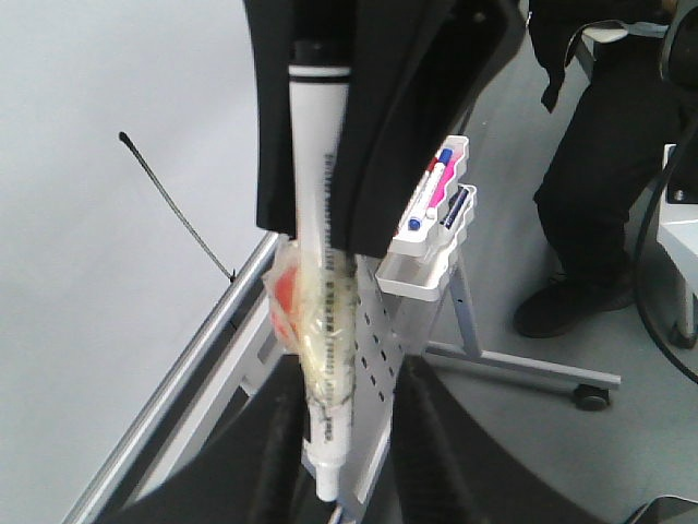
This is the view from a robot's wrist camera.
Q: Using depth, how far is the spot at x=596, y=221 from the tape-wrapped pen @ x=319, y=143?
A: They're about 1.000 meters apart.
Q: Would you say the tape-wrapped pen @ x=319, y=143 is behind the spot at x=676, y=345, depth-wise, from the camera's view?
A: No.
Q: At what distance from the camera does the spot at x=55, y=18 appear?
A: Looks like 0.294 meters.
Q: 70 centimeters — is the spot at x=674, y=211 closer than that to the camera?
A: Yes.
